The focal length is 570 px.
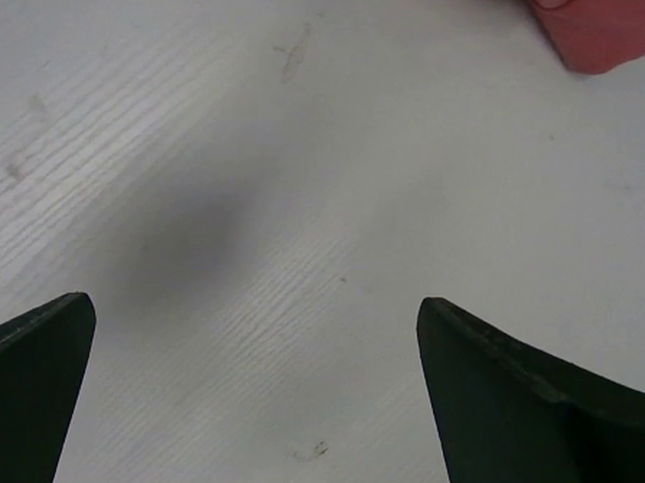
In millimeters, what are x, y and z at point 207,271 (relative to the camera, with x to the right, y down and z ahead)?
(-52, 14, 252)

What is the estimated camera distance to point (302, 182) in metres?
0.260

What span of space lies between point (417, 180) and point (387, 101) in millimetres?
41

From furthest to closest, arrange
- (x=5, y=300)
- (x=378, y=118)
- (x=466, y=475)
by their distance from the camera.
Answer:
(x=378, y=118) > (x=5, y=300) > (x=466, y=475)

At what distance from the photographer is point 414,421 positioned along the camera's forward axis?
0.954 feet

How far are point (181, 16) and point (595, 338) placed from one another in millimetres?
269

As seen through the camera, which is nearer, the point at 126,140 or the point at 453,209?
the point at 126,140

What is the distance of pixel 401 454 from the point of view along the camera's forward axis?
291mm

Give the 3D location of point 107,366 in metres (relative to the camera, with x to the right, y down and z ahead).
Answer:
(-0.096, 0.056, 0.243)

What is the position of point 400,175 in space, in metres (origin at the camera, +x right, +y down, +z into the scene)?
(0.037, -0.032, 0.274)

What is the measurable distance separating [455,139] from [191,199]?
0.131 metres

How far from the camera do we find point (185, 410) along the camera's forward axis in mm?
256

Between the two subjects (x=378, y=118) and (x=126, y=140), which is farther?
(x=378, y=118)

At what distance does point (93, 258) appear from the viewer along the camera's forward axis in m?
0.236

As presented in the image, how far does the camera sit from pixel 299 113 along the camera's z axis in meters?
0.256

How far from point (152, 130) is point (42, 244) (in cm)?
6.7

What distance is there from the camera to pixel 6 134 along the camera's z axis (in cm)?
22.1

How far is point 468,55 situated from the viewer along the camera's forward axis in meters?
0.277

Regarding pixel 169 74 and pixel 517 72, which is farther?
pixel 517 72

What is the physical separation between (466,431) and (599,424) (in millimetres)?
49

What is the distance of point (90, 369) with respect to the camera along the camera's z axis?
0.791ft

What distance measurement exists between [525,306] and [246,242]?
0.152m

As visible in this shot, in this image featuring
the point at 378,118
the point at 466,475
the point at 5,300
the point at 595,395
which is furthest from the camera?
the point at 378,118
